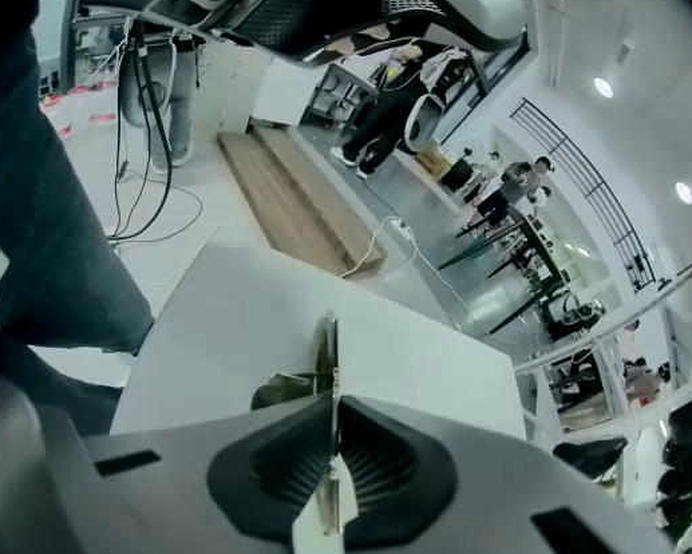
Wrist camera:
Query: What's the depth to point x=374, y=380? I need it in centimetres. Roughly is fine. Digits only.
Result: 23
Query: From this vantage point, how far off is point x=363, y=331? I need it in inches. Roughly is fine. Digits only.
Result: 10
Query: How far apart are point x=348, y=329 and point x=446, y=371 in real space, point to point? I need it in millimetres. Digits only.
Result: 180
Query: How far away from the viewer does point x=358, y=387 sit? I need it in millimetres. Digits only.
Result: 212
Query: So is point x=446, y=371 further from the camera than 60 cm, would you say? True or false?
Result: false
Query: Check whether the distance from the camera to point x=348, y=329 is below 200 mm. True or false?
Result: false
